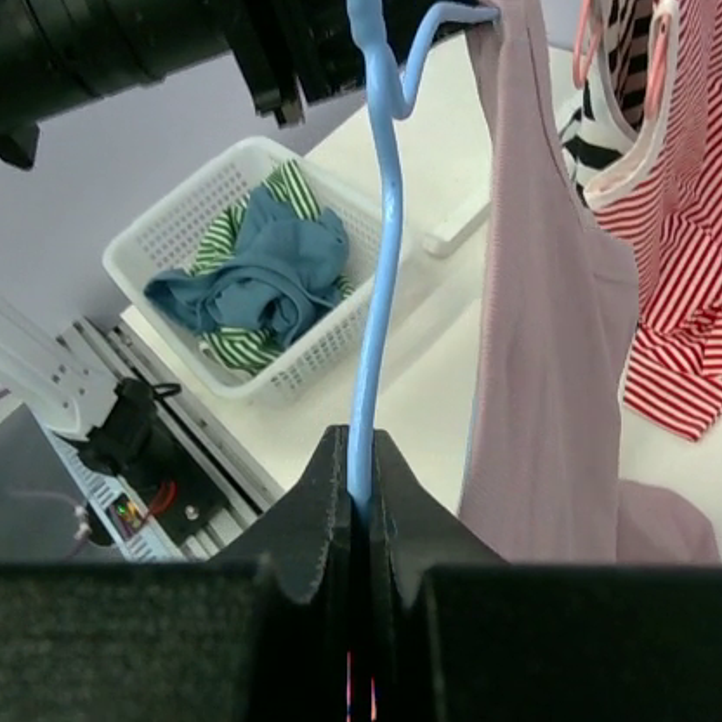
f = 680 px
Question: Quick check: width of the basket at <158, 243> in centimeters? Round it.
Answer: about 27 cm

Question: Based on this photo, what's the distance between the fabric at <695, 304> and the blue cloth at <278, 287> in centimeters? Round it.
Answer: about 41 cm

Question: What's the z-distance of the blue cloth at <278, 287> from the camera in centimeters? Round it.
Answer: about 73 cm

Question: For the basket at <158, 243> and the fabric at <695, 304>, whose distance to the camera is larger?
Answer: the basket

